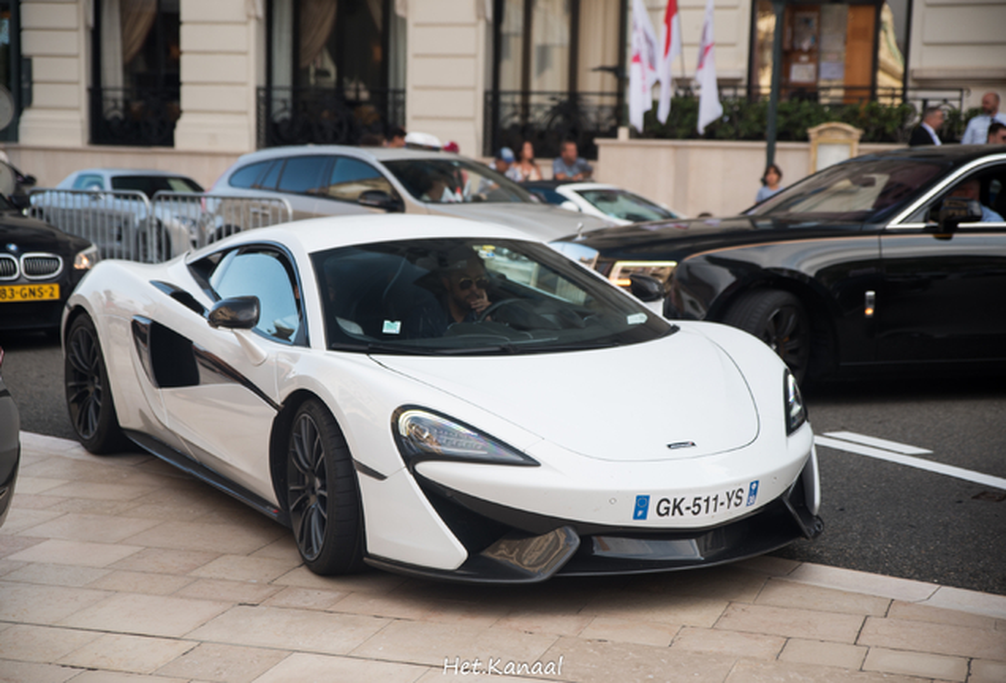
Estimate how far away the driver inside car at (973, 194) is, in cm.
732.4
